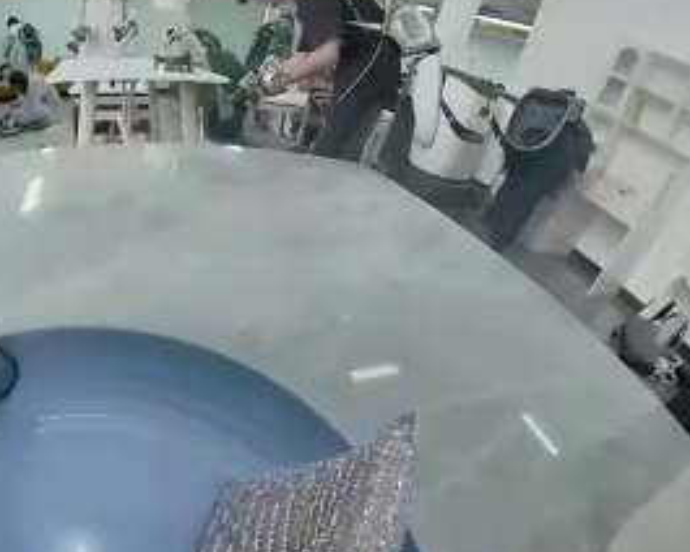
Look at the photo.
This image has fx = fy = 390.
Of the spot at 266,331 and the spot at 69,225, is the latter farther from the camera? yes
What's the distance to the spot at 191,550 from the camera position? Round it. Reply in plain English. Roughly 11 cm from the viewpoint.
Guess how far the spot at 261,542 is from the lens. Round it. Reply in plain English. Roughly 10 cm from the viewpoint.
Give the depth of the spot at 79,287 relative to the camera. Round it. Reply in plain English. 24 cm or so.
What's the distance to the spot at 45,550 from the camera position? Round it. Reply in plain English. Its depth is about 9 cm.
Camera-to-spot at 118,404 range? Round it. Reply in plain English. That's 15 cm.
